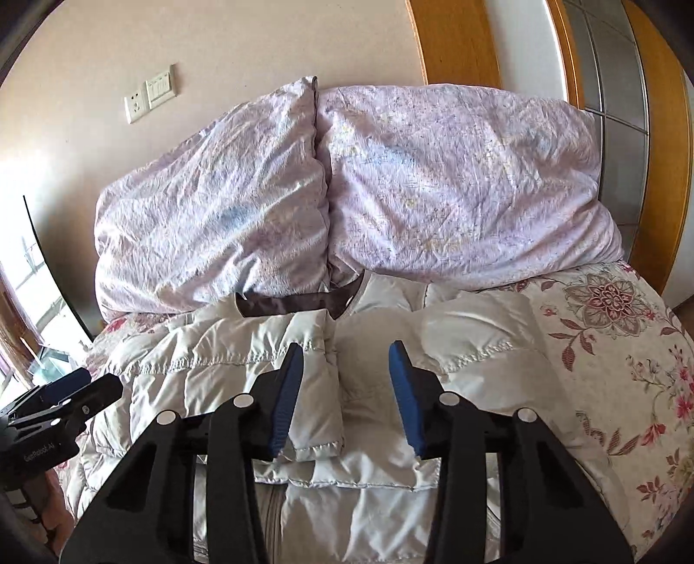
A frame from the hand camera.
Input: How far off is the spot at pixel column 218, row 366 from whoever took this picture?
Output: Close to 22.0 centimetres.
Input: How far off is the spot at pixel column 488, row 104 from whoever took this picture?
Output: Close to 31.2 centimetres.
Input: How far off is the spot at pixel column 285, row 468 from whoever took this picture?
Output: Close to 16.6 centimetres.
